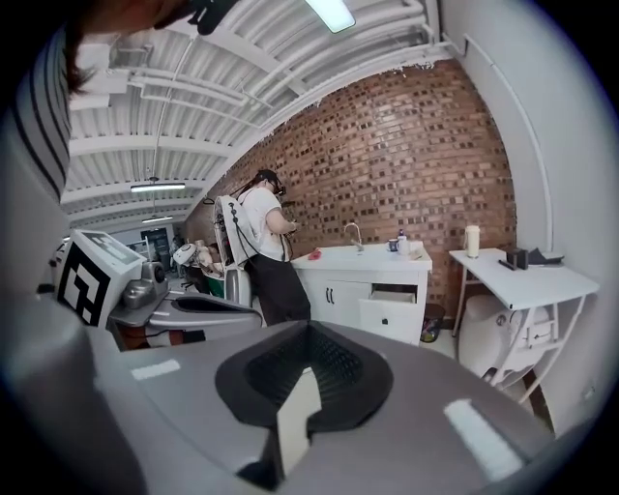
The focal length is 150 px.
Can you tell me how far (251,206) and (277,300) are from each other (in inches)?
24.57

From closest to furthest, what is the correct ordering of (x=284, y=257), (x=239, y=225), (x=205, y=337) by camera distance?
(x=205, y=337) → (x=239, y=225) → (x=284, y=257)

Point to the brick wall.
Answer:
(405, 155)

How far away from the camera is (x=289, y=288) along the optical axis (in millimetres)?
950

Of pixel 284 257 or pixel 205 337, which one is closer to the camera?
pixel 205 337

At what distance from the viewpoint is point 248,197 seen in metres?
0.86

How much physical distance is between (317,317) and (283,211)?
1.21 m

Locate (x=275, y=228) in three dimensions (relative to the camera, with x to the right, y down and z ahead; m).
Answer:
(-0.211, -0.114, 0.836)

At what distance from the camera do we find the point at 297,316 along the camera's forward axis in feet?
3.18

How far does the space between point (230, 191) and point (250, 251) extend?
2.06 m

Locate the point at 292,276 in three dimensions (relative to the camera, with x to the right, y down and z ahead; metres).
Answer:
(-0.128, 0.192, 0.984)

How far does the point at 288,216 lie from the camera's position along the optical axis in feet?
5.46

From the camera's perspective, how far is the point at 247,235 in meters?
0.83

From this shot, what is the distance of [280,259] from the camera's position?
3.038ft

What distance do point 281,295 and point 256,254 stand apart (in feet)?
1.02

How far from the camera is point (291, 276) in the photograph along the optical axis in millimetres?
974

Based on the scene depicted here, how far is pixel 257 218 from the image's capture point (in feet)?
2.75

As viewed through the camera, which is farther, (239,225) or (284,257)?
(284,257)
